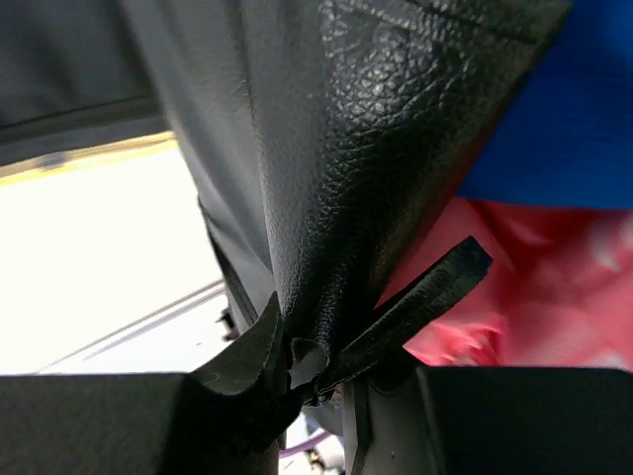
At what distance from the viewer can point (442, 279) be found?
80mm

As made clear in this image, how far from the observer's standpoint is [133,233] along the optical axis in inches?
26.25

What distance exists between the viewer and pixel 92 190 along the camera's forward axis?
0.58 meters

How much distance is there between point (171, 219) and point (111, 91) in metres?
0.30

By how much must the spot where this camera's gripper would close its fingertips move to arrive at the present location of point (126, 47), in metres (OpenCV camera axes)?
(-0.182, -0.204, 0.210)

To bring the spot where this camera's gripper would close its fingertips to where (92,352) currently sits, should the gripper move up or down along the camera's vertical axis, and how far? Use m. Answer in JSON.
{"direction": "down", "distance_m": 0.211}

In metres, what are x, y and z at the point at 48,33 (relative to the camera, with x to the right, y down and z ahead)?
(-0.240, -0.183, 0.337)

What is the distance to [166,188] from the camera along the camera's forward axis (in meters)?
0.61

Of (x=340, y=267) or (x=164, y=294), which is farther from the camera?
(x=164, y=294)

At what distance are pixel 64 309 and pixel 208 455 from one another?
0.87m

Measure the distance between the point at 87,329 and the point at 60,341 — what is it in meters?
0.07

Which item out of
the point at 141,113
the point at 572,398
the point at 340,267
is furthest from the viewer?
the point at 141,113

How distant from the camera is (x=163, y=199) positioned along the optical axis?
63.0cm

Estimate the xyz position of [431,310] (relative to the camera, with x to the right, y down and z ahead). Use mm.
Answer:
(23, 14, 82)

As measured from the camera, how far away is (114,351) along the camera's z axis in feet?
2.64

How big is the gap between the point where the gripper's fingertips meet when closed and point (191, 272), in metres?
0.70

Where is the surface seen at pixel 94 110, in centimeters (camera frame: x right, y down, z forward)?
(-23.9, -13.8, 40.2)

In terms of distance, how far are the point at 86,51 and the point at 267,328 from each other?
1.253 ft

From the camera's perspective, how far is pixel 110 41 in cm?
35.3

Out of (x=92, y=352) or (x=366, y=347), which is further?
(x=92, y=352)

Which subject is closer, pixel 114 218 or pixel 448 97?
pixel 448 97

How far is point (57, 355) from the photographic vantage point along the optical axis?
85.8cm

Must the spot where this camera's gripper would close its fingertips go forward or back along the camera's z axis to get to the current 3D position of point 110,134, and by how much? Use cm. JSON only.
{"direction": "forward", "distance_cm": 27.3}

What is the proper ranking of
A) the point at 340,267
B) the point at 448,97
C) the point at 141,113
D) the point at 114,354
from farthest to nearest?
1. the point at 114,354
2. the point at 141,113
3. the point at 340,267
4. the point at 448,97

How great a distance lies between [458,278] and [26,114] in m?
0.47

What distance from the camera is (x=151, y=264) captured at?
743 millimetres

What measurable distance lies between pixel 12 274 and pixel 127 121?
0.43m
